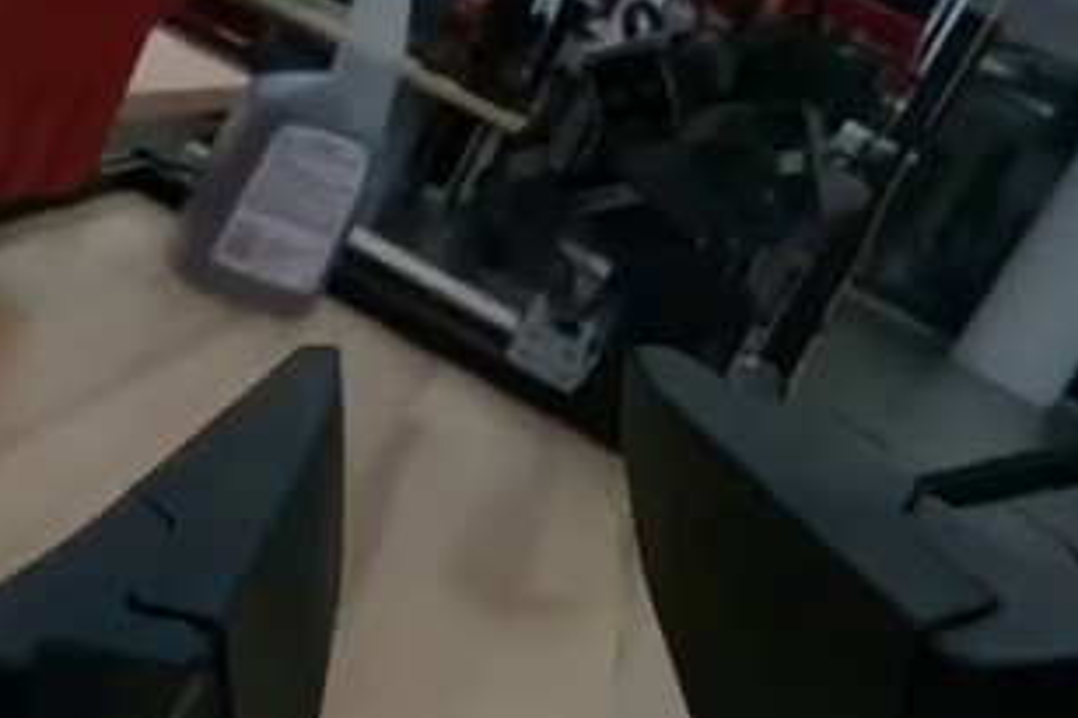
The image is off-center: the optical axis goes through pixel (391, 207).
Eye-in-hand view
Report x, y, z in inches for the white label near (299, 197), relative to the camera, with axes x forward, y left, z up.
(26.4, 2.1, 0.2)
